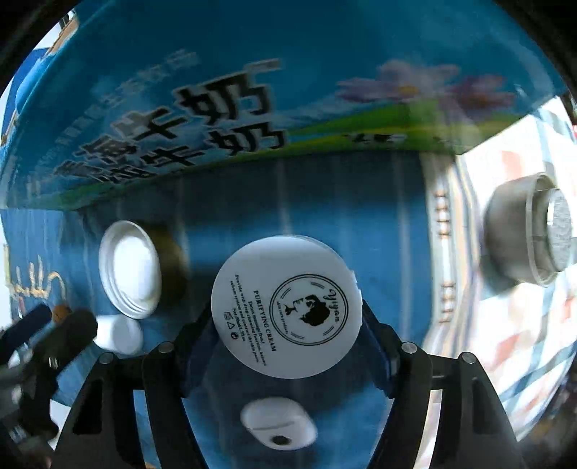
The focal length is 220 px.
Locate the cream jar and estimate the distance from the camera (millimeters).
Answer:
(287,307), 84 millimeters

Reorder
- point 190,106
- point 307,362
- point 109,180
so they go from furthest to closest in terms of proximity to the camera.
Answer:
1. point 109,180
2. point 307,362
3. point 190,106

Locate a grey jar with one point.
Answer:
(527, 242)

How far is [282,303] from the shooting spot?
0.275 feet

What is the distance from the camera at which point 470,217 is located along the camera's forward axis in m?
0.103

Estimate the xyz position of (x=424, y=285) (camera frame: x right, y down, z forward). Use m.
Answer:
(0.081, 0.024, 0.112)

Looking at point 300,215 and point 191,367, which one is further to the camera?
point 300,215

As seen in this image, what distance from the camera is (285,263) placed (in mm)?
82

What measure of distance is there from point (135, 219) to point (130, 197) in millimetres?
19

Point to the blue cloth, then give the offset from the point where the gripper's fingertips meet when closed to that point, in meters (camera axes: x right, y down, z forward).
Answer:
(325, 202), offset (0.020, -0.059, -0.011)

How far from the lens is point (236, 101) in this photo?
0.063 meters

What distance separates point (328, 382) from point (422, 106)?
15.8 cm

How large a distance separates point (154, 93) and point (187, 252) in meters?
0.100

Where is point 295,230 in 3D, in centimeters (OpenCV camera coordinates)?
(0.5, -0.8, 12.2)

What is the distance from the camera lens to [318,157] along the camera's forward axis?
11.7cm

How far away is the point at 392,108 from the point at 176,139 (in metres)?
0.091

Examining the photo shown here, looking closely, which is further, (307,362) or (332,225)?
(332,225)

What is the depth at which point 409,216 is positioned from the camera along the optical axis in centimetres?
11.2

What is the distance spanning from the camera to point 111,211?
14.1 centimetres

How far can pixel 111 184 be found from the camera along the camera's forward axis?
11.5cm

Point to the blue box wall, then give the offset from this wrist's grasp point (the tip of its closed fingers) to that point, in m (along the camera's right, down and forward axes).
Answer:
[252, 72], offset (-0.011, -0.085, -0.080)
